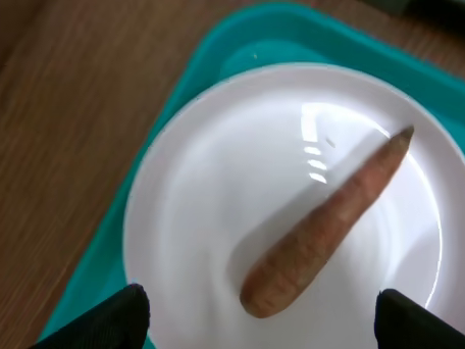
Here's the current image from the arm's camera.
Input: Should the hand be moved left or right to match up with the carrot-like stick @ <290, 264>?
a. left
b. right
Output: b
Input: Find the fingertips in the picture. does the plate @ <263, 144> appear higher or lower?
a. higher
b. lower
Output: a
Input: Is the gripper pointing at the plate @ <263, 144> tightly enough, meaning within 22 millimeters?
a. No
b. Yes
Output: b
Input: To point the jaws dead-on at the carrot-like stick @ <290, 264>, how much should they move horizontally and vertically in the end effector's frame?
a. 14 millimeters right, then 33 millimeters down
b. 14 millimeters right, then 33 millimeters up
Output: a
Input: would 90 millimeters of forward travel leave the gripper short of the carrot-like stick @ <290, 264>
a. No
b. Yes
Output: a
